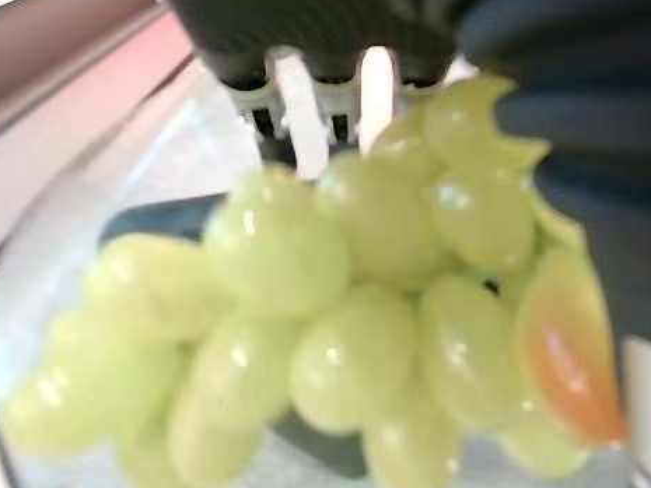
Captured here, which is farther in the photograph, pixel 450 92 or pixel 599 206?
pixel 450 92

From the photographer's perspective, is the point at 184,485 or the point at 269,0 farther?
the point at 184,485

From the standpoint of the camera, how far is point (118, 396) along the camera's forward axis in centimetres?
8.9

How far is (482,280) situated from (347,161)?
0.036 meters

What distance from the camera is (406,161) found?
0.289 ft

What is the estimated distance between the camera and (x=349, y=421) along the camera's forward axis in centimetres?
7.9

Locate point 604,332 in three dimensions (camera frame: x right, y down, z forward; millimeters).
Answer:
(44, 14, 64)

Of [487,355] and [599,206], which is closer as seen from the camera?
[599,206]

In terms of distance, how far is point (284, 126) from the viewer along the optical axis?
126 millimetres

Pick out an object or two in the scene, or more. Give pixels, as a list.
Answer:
- grapes (335, 339)

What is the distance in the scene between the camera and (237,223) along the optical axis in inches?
3.15

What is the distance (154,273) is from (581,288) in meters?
0.078

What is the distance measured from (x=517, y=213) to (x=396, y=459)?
2.01 inches

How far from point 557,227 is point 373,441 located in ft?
0.173

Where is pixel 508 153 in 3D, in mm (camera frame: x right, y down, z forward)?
(34, -17, 80)

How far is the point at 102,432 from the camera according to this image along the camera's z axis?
0.090 metres

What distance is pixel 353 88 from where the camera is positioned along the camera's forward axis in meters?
0.100

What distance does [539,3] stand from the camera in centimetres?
4.0
